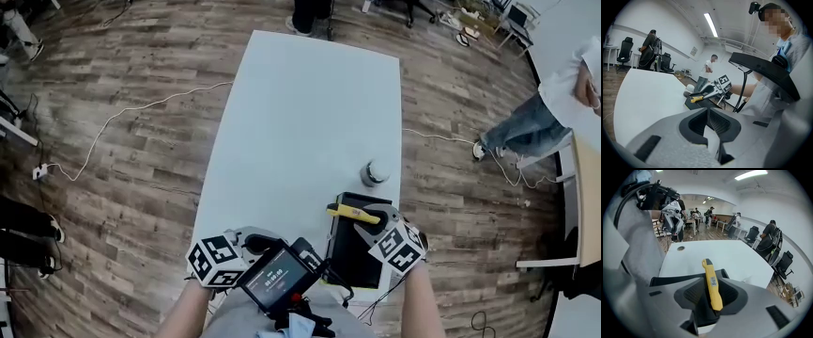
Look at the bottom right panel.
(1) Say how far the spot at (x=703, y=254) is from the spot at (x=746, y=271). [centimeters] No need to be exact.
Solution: Estimated: 31 cm.
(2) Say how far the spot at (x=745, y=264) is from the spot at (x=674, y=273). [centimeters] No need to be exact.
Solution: Estimated: 46 cm.
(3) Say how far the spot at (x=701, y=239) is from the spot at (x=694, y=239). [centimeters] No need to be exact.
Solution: Estimated: 32 cm.
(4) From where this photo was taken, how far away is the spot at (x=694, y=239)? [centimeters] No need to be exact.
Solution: The camera is 209 cm from the spot at (x=694, y=239).
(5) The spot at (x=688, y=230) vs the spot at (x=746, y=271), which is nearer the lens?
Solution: Closer: the spot at (x=746, y=271)
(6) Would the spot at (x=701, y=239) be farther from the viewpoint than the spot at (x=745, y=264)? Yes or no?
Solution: yes
